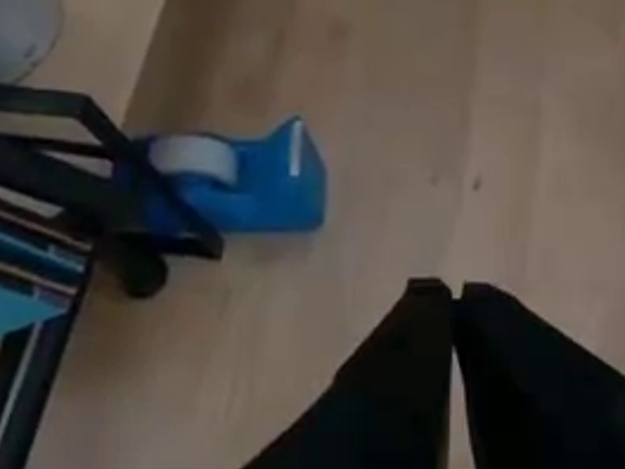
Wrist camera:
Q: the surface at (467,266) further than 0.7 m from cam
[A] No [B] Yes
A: A
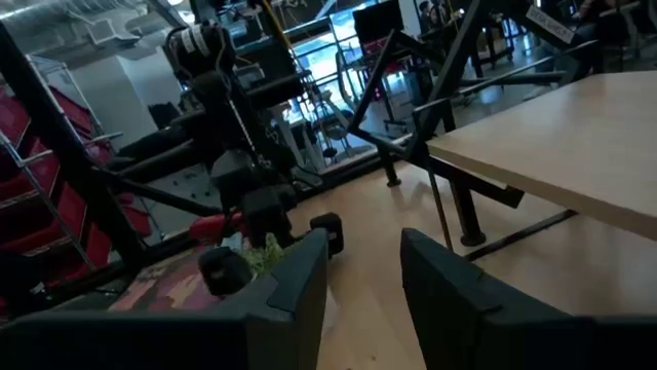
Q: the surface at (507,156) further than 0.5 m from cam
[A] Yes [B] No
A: B
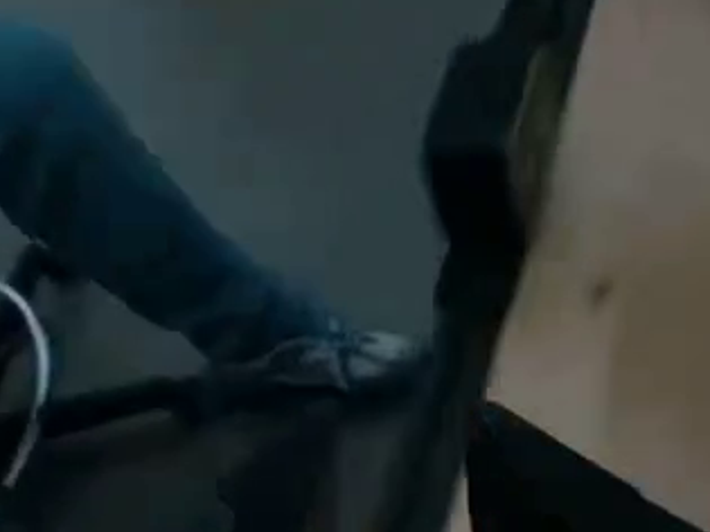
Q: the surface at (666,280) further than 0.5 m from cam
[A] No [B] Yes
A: A
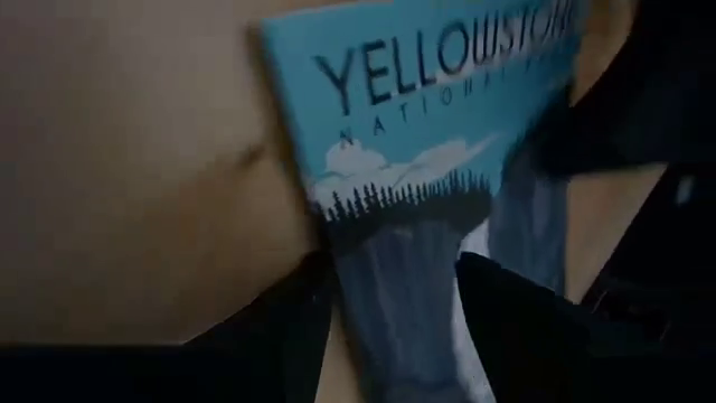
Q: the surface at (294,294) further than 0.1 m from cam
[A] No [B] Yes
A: A
